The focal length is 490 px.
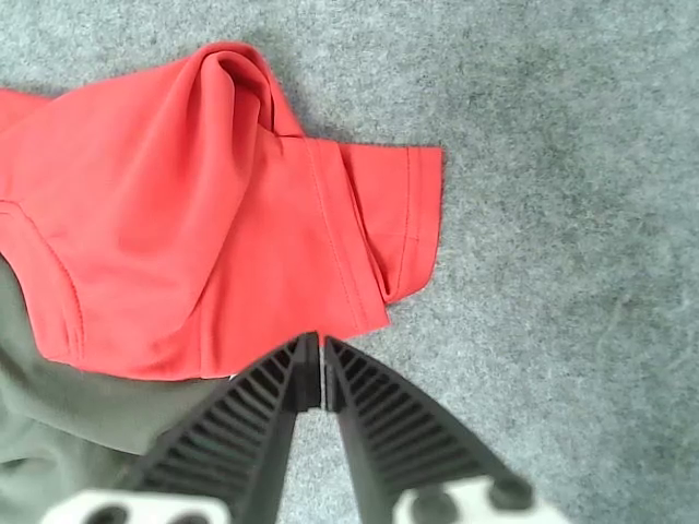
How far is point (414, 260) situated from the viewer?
268mm

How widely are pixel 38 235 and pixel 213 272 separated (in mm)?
90

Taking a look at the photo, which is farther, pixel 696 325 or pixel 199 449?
pixel 696 325

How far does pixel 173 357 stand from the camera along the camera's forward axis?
0.232m

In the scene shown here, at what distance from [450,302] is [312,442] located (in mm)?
114

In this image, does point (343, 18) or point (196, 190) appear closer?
point (196, 190)

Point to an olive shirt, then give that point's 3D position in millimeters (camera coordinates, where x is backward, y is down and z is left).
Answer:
[66, 426], at (-227, 75, 129)

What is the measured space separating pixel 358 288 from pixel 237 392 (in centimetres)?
15.7

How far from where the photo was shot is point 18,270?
245 mm

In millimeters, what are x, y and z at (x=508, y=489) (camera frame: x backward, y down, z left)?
(-75, 34, -24)

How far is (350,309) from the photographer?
0.259m

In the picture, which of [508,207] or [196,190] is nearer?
[196,190]

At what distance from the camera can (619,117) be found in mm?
253

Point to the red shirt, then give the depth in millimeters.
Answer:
[197,219], 223 millimeters

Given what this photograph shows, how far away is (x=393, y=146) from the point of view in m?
0.275

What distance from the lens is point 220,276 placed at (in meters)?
0.239

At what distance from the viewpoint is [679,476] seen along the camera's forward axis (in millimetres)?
251

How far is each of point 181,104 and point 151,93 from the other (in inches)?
1.03

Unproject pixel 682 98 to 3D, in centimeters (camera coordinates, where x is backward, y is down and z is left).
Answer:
(-24.7, -8.2, -16.8)
